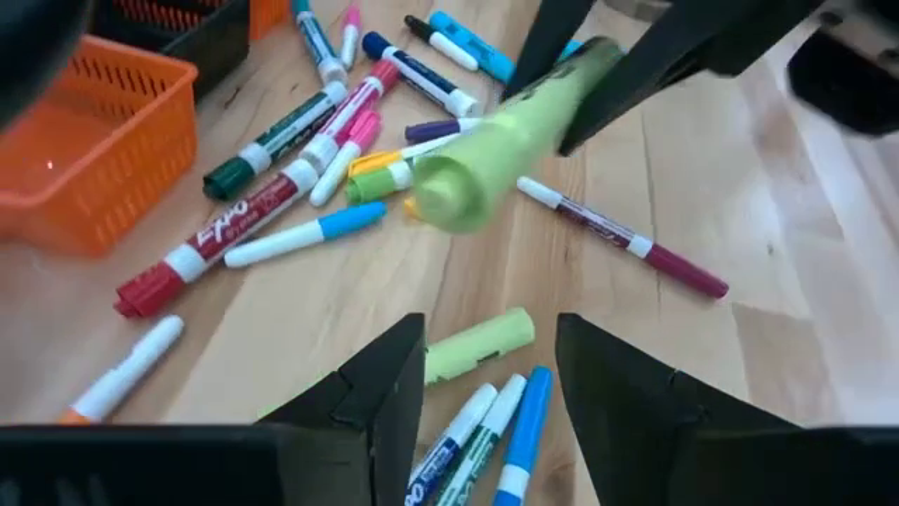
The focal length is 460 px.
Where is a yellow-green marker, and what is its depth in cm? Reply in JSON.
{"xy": [500, 335], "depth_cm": 21.2}
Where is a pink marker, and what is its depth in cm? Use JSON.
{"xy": [367, 127], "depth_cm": 29.7}
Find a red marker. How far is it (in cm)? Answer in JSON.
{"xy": [613, 232], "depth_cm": 26.9}
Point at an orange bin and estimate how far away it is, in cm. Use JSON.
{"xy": [122, 97], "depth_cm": 26.8}
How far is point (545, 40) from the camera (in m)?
0.13
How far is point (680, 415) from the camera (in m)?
0.06
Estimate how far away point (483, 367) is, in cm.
21.8
